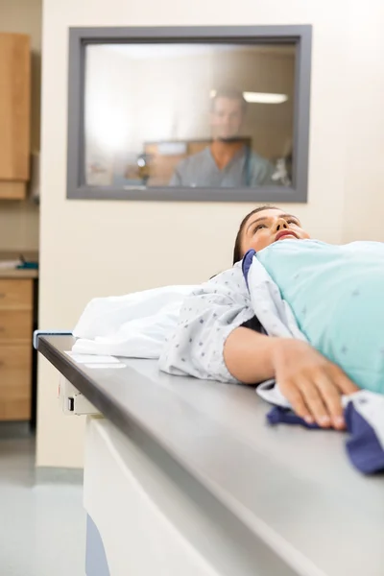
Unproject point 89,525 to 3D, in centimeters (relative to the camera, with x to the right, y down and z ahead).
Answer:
(-24, 55, 172)

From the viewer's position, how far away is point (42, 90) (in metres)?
3.20

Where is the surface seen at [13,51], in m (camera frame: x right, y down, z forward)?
(-0.95, -1.27, 4.00)

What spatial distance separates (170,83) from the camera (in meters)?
3.26

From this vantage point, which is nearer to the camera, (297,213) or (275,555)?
(275,555)

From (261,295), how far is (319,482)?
0.67 metres

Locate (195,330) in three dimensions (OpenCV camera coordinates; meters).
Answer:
(0.01, 0.08, 1.41)

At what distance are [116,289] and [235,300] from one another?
69.2 inches

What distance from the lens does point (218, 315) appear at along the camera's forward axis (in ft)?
4.59

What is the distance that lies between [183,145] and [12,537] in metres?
1.75

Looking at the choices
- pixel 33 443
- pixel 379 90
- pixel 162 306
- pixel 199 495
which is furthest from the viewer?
pixel 33 443

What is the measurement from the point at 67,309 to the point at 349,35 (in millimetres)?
1651

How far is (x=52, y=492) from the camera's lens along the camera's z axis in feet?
10.1

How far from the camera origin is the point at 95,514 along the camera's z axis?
4.98 ft

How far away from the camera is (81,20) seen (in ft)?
10.4

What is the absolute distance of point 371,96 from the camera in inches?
121

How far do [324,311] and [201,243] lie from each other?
2.02 meters

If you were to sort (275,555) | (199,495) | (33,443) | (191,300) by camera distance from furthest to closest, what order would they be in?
(33,443) → (191,300) → (199,495) → (275,555)

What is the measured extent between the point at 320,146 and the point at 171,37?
2.55 feet

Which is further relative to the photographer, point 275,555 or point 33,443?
point 33,443

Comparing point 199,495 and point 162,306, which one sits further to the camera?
point 162,306

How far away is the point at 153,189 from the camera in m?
3.22

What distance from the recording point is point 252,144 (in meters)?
3.25
